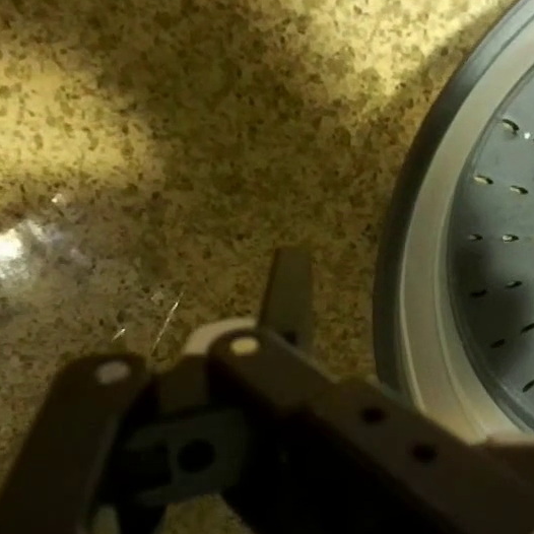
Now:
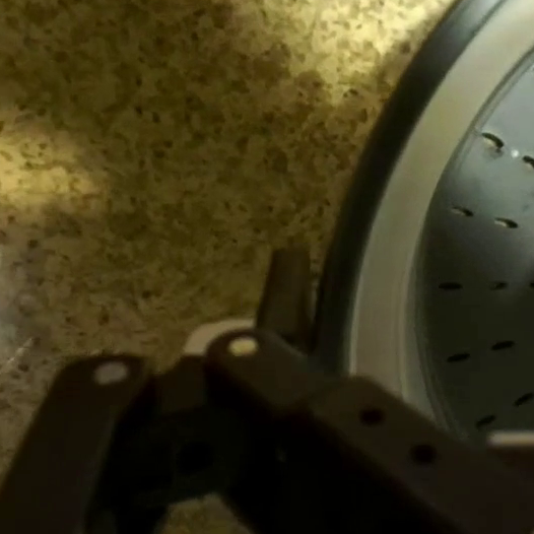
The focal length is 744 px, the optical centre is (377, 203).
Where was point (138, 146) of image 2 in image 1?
[236, 123]
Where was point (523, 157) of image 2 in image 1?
[533, 139]
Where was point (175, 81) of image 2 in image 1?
[266, 74]
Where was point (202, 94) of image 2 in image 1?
[287, 84]
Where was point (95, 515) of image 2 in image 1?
on the gripper
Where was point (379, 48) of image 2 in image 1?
[423, 51]
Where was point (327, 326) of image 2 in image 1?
[385, 259]
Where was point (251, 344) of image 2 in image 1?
on the gripper
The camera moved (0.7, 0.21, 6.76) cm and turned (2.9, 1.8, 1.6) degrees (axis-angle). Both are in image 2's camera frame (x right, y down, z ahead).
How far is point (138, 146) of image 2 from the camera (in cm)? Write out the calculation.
Match in image 1: (236, 123)
Lens distortion: small
Without the rotation = (236, 123) rotated by (-2.9, -1.8, -1.6) degrees = (211, 165)
Disparity in x = 211 - 138 = 73 px
Pixels from centre = 211 - 377 = -166 px
Depth = (focal length * move right - pixels from centre * move ahead) / disparity = (744 * 0.7 - (-166) * 6.76) / 73 = (520.8 - (-1122.16)) / 73 = 1642.96 / 73 = 22.5 cm
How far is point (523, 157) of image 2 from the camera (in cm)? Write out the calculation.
Match in image 1: (533, 139)
Lens distortion: small
Without the rotation = (533, 139) rotated by (-2.9, -1.8, -1.6) degrees = (507, 173)
Disparity in x = 507 - 523 = -16 px
Pixels from centre = 507 - 377 = 130 px
Depth = (focal length * move right - pixels from centre * move ahead) / disparity = (744 * 0.7 - 130 * 6.76) / (-16) = (520.8 - 878.8) / (-16) = -358 / (-16) = 22.4 cm
